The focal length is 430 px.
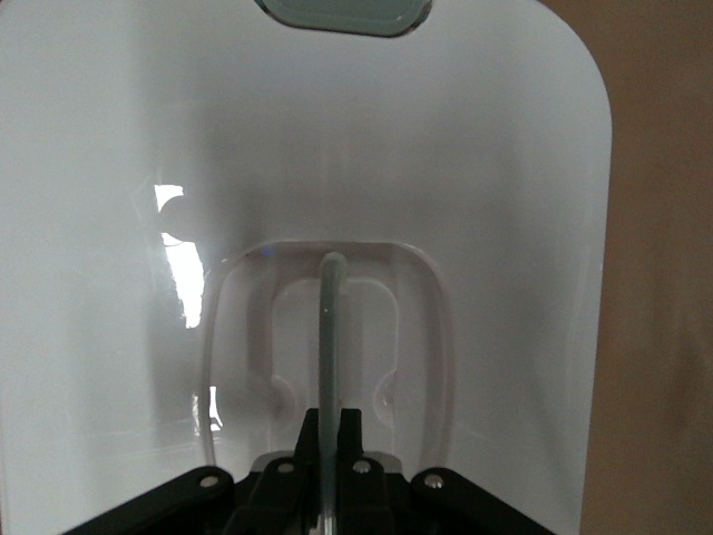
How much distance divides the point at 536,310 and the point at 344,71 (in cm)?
14.5

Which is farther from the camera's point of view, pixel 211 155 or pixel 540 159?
pixel 540 159

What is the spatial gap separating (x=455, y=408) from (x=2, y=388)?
203mm

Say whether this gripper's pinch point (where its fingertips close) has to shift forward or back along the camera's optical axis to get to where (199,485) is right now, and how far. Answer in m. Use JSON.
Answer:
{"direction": "back", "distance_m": 0.057}

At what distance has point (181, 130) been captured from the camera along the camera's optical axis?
0.182 metres

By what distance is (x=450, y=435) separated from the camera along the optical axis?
0.715 ft

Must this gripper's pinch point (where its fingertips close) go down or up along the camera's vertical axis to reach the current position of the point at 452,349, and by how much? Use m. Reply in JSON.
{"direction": "up", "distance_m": 0.024}

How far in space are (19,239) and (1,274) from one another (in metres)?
0.016

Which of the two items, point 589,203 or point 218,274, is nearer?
point 218,274

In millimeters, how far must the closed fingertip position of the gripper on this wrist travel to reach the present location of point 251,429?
50

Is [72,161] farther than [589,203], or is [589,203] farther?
[589,203]

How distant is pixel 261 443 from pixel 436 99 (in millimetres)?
174

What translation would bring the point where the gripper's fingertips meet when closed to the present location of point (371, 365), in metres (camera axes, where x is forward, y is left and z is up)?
(0.043, -0.016, 0.018)

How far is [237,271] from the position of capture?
0.631 ft

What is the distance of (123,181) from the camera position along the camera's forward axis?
0.181 meters

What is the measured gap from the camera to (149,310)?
18.9 cm

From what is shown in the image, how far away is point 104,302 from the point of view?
0.185m

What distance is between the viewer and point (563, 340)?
0.218m

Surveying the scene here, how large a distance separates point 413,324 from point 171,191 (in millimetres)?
126

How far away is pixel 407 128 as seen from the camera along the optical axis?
194mm

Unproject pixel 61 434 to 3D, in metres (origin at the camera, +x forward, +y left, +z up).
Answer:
(0.188, 0.131, -0.071)

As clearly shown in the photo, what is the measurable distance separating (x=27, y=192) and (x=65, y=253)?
0.091 feet

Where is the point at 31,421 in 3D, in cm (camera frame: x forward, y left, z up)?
(18.5, 14.2, -6.5)

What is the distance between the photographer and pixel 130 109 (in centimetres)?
17.6

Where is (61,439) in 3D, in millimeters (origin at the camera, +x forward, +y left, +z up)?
(188, 131, -73)
